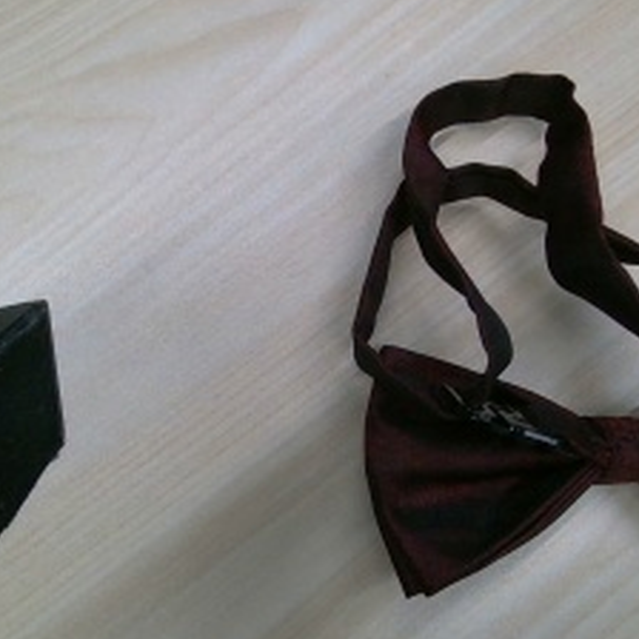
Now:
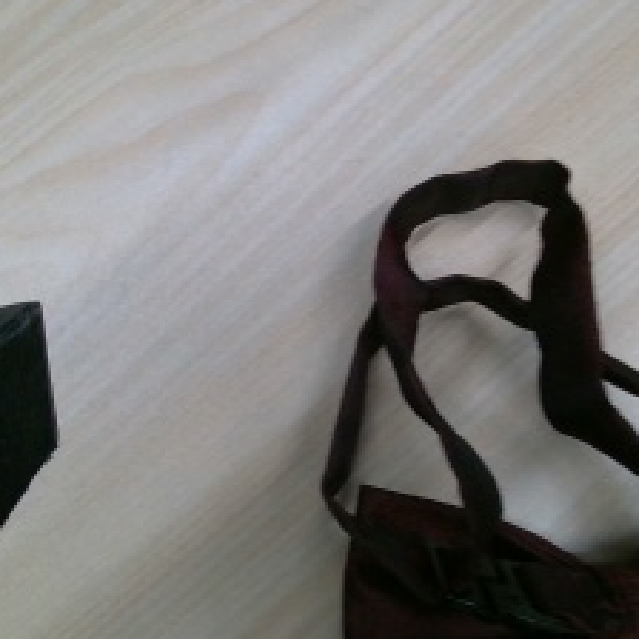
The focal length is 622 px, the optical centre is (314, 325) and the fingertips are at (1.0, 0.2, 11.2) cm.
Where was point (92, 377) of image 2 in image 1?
[136, 245]
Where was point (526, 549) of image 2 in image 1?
[530, 401]
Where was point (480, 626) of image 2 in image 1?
[486, 458]
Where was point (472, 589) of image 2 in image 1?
[486, 409]
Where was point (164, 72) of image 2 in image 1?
out of view
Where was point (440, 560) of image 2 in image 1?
[457, 392]
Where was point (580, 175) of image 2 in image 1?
[581, 94]
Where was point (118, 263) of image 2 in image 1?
[166, 149]
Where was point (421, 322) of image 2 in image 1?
[440, 212]
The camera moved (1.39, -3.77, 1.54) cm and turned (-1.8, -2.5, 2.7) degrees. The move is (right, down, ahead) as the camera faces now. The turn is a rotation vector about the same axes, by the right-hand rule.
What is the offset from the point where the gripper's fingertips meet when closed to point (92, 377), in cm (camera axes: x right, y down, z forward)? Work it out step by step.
Same point in image 1: (136, 245)
Lens distortion: small
Without the rotation = (136, 245) rotated by (1.8, 2.5, -2.7) degrees = (160, 234)
Disparity in y = 234 − 377 = -143 px
Pixels from centre = 234 − 325 = -91 px
Depth = (focal length × move down − pixels from centre × move ahead) ÷ disparity = (622 × (-3.77) − (-91) × 1.54) ÷ (-143) = (-2344.94 − (-140.14)) ÷ (-143) = -2204.8 ÷ (-143) = 15.4 cm
Right of the camera = (x − centre x) × depth ÷ focal length = (92 − 314) × 15.4 ÷ 622 = -5.5 cm
Down from the camera = (y − centre y) × depth ÷ focal length = (377 − 325) × 15.4 ÷ 622 = 1.3 cm
From the fingertips = (right, down, depth) − fingertips = (-5.5, 1.3, 15.4) − (1.0, 0.2, 11.2) = (-6.5, 1.1, 4.2) cm
Between the fingers? no
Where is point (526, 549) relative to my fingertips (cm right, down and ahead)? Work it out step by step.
Same point in image 1: (530, 401)
Lens distortion: small
Without the rotation = (530, 401) rotated by (1.8, 2.5, -2.7) degrees = (563, 371)
Disparity in y = 371 − 549 = -178 px
Pixels from centre = 371 − 325 = 46 px
Depth = (focal length × move down − pixels from centre × move ahead) ÷ disparity = (622 × (-3.77) − 46 × 1.54) ÷ (-178) = (-2344.94 − 70.84) ÷ (-178) = -2415.78 ÷ (-178) = 13.6 cm
Right of the camera = (x − centre x) × depth ÷ focal length = (526 − 314) × 13.6 ÷ 622 = 4.6 cm
Down from the camera = (y − centre y) × depth ÷ focal length = (549 − 325) × 13.6 ÷ 622 = 4.9 cm
From the fingertips = (right, down, depth) − fingertips = (4.6, 4.9, 13.6) − (1.0, 0.2, 11.2) = (3.6, 4.7, 2.4) cm
Between the fingers? no
